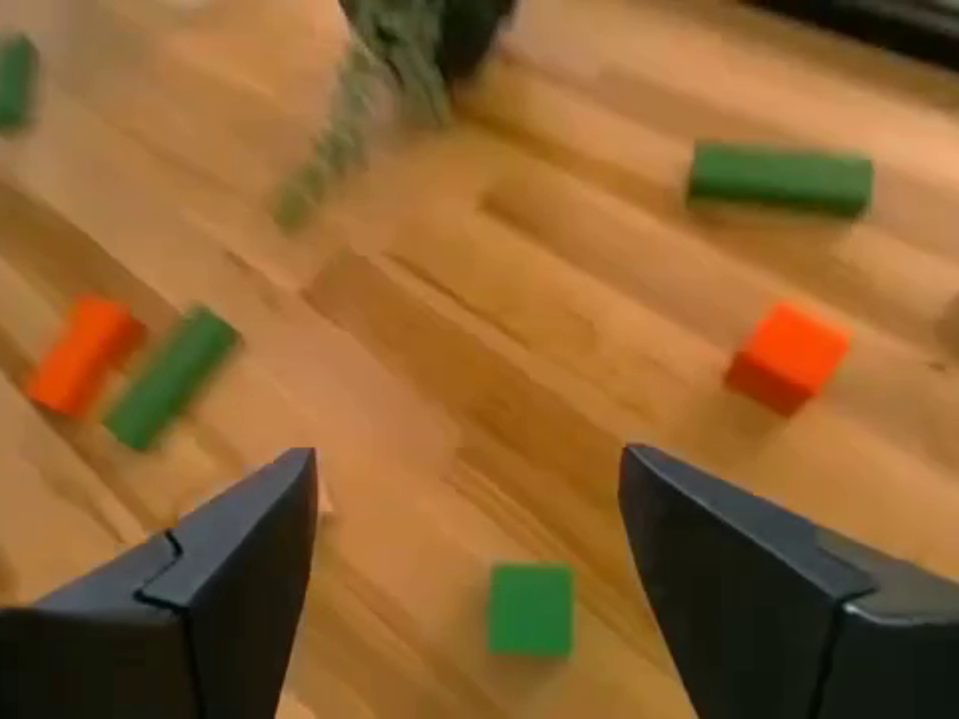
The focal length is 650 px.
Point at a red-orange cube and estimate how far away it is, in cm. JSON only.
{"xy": [786, 362], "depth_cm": 24.9}
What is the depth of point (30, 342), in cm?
36.5
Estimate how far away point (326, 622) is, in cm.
27.4
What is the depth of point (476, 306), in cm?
32.0
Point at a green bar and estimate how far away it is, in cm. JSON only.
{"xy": [194, 350], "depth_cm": 32.6}
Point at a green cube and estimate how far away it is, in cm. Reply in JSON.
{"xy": [532, 588], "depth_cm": 24.6}
